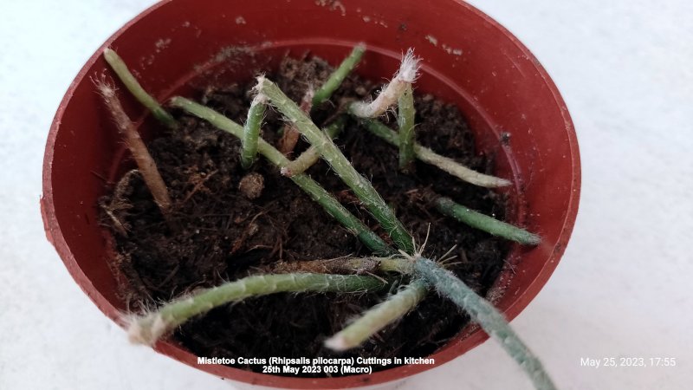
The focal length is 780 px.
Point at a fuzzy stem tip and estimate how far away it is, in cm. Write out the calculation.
Position in the image: (240, 292)
Endpoints: (128, 323), (380, 279)
Span in the image = √((380 − 128)² + (323 − 279)²) = 256 px
True span ≈ 3.0 cm
Depth = focal length × true span ÷ span in the image = 780 × 3.0 ÷ 256 = 9.1 cm
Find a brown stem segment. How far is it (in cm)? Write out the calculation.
Position in the image: (136, 148)
Endpoints: (101, 82), (167, 217)
Span in the image = √((167 − 101)² + (217 − 82)²) = 150 px
True span ≈ 2.2 cm
Depth = focal length × true span ÷ span in the image = 780 × 2.2 ÷ 150 = 11.4 cm
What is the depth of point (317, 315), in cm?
11.1
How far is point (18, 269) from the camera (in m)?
0.137
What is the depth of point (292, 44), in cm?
12.7
